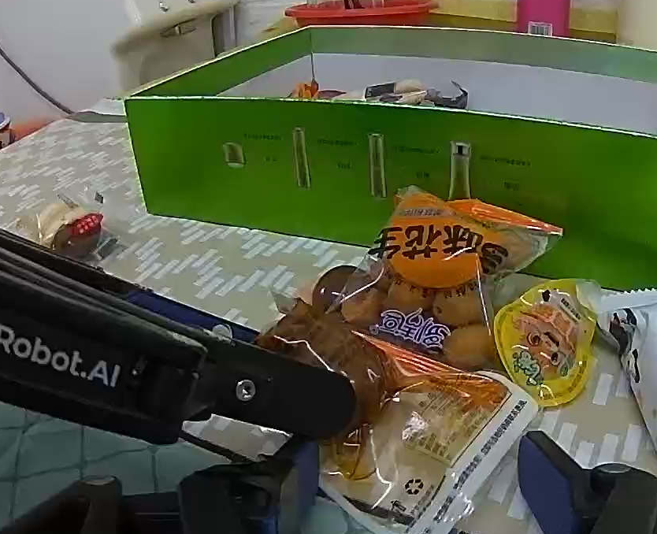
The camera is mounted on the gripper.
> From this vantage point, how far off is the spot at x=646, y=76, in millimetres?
344 mm
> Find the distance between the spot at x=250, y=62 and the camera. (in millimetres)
389 mm
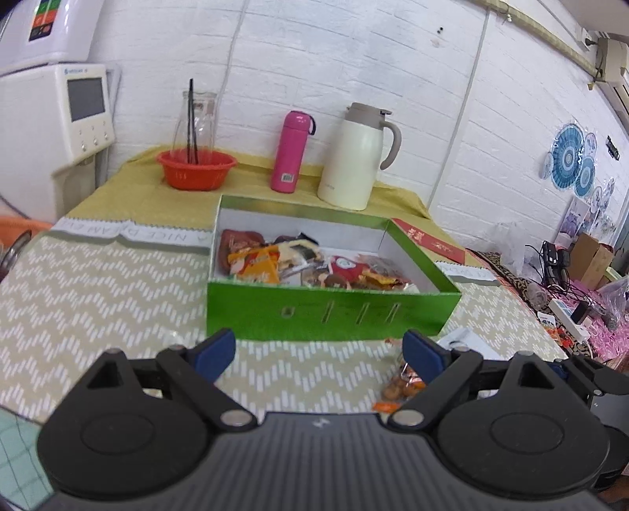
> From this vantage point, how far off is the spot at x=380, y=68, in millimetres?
637 mm
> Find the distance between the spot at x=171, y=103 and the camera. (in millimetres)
573 mm
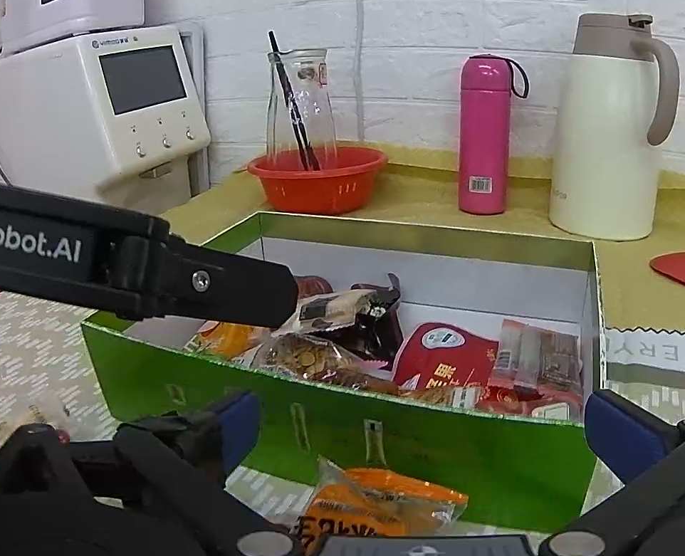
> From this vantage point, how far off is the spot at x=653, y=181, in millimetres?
518 mm
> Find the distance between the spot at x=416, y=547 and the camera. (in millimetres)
57 mm
